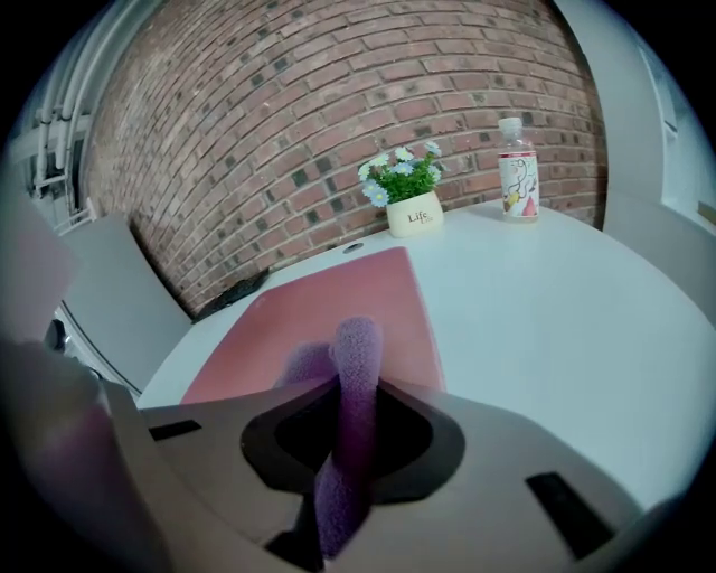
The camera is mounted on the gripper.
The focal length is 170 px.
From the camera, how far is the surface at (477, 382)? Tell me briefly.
The surface at (477, 382) is at a depth of 9.5 centimetres.
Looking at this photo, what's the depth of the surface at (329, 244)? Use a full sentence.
The camera's distance to the surface at (329, 244) comes out to 52.8 centimetres.
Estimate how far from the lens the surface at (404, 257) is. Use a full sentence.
The range from the camera to the surface at (404, 257) is 27.7 centimetres.
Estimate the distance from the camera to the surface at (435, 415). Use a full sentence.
The range from the camera to the surface at (435, 415) is 5.7 centimetres.
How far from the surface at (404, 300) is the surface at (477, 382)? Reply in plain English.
Straight-line distance, the surface at (477, 382) to the surface at (404, 300): 11.5 centimetres.
